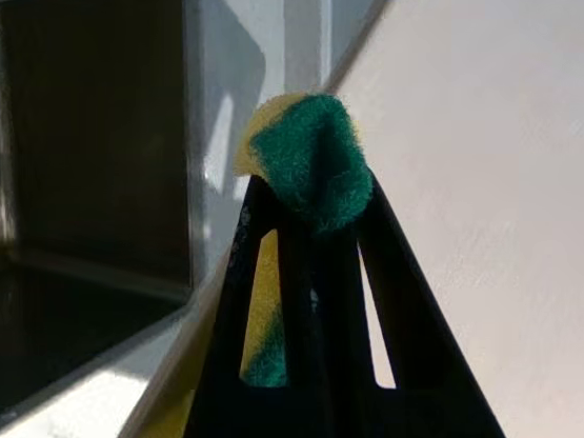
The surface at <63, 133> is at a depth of 61.9 centimetres.
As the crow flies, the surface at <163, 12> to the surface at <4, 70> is 17.7 centimetres.
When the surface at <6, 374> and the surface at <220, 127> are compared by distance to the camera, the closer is the surface at <6, 374>.
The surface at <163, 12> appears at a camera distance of 56.2 centimetres.
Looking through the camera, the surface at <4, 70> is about 62.6 centimetres away.
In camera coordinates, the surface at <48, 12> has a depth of 59.7 centimetres.
